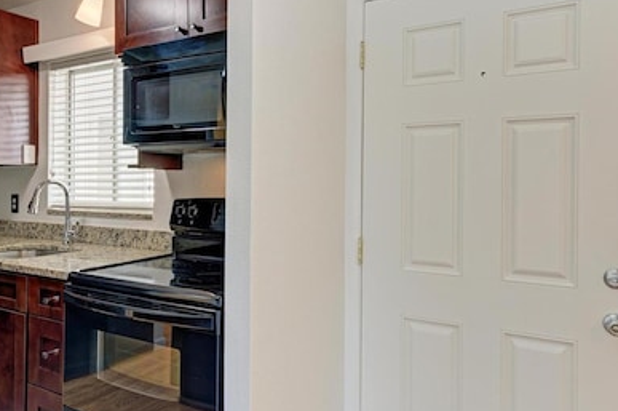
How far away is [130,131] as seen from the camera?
219cm

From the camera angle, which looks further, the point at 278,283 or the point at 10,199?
the point at 10,199

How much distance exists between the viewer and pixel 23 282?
218 centimetres

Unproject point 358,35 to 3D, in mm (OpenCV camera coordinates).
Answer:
(199, -690, 2036)

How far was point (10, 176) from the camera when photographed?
128 inches

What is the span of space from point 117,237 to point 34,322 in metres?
0.70

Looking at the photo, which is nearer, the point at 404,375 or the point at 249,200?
the point at 249,200

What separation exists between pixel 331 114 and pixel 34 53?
6.54 ft

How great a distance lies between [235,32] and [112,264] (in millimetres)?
1168

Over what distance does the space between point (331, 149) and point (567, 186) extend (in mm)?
827

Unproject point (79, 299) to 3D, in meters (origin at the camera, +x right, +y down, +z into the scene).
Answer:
(-0.88, 0.36, 1.91)

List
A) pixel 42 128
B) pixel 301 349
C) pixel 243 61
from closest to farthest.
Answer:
1. pixel 243 61
2. pixel 301 349
3. pixel 42 128

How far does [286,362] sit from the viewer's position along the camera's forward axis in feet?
5.69

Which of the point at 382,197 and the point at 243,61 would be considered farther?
the point at 382,197

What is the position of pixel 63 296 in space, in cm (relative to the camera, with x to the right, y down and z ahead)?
(-101, 37, 204)

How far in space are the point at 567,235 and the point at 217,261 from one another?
126 centimetres

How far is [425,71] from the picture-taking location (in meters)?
1.92

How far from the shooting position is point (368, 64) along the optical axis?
204cm

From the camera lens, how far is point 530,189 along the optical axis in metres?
1.77

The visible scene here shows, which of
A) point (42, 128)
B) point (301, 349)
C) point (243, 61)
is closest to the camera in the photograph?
point (243, 61)

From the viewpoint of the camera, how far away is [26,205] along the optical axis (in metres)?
3.17

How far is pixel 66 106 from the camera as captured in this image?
296 centimetres

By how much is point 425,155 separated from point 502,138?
277 mm
